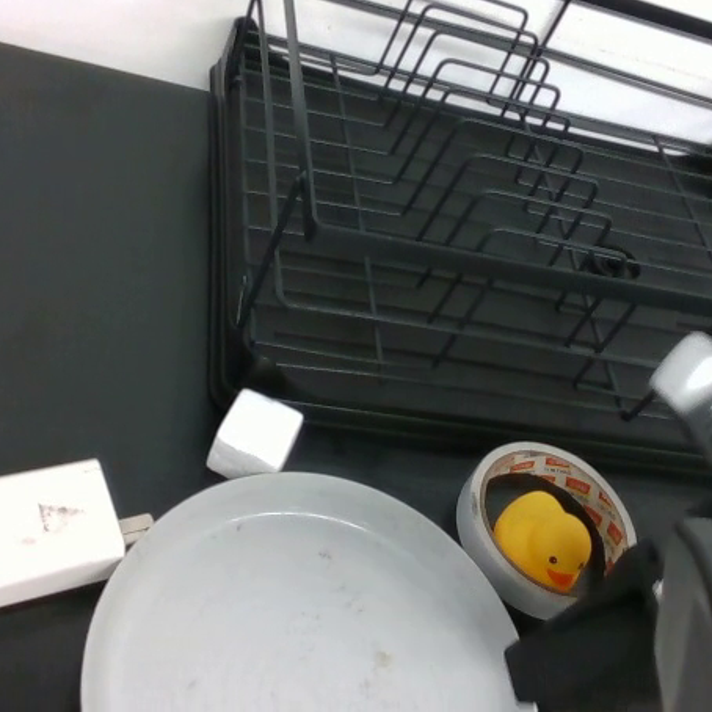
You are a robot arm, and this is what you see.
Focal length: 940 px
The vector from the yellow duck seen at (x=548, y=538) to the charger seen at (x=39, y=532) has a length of 23.8 centimetres.
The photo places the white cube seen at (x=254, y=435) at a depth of 44.3 centimetres.
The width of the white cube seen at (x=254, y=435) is 3.5 centimetres.
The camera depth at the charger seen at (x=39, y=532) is 38.4 centimetres.
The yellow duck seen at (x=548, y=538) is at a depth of 47.0 centimetres.
